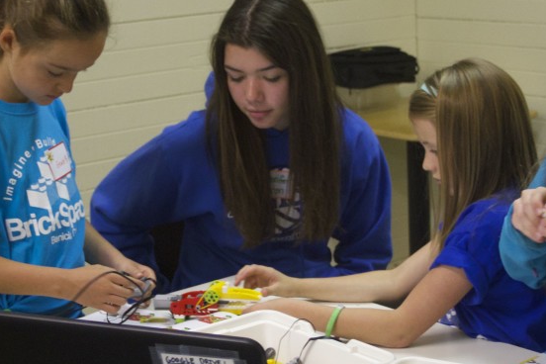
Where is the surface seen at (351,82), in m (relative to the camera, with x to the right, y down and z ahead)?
(0.36, -0.45, 4.53)

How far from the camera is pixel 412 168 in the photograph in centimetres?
439

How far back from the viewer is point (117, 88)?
4.08 meters

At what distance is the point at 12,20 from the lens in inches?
83.4

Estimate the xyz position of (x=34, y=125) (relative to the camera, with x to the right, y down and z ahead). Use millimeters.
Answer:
(-528, -126, 2195)

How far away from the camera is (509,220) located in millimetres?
1779

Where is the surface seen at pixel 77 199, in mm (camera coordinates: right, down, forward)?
(-455, 40, 2316)

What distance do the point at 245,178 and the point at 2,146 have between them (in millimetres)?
599

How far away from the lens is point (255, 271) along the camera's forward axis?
221cm

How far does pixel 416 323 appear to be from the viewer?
6.15 feet

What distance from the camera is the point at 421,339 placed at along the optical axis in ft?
6.36

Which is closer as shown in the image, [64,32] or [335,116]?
[64,32]

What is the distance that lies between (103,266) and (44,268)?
15 centimetres

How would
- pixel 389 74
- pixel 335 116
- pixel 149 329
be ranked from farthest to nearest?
pixel 389 74, pixel 335 116, pixel 149 329

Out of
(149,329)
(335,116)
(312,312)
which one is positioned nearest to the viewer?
(149,329)

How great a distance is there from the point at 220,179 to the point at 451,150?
687 millimetres

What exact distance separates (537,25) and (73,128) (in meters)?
2.12

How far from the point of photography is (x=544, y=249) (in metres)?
1.74

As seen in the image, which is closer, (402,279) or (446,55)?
(402,279)

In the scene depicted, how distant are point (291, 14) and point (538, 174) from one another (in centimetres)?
75

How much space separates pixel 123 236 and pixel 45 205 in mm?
449

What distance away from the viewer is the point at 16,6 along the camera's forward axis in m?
2.12

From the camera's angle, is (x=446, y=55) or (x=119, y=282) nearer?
(x=119, y=282)
